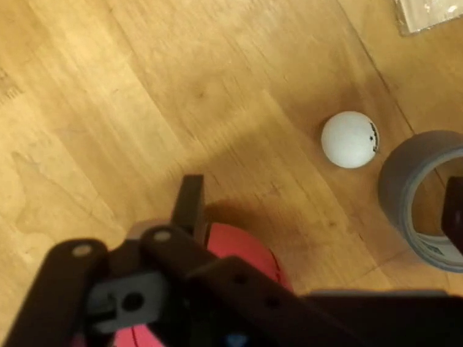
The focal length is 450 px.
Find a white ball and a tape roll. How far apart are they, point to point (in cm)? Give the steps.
White ball: at (349, 139), depth ≈ 30.6 cm
Tape roll: at (394, 182), depth ≈ 31.0 cm
Difference across the image ≈ 4.4 cm
Depth difference = 31.0 - 30.6 = 0.4 cm
Straight-line distance = √(difference across the image² + depth difference²) = √(4.4² + 0.4²) = 4.4 cm
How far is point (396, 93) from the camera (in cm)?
33.1
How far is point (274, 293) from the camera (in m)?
0.088
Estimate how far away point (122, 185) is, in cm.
34.5
